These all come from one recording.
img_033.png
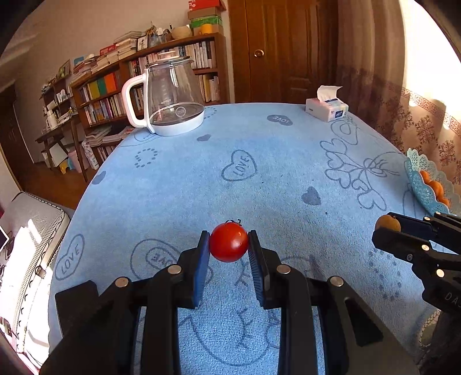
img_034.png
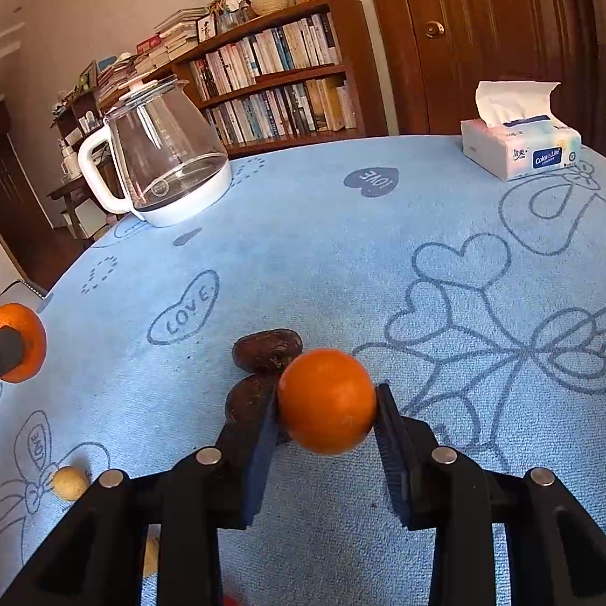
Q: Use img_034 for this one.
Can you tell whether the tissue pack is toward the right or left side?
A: right
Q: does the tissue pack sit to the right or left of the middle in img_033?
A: right
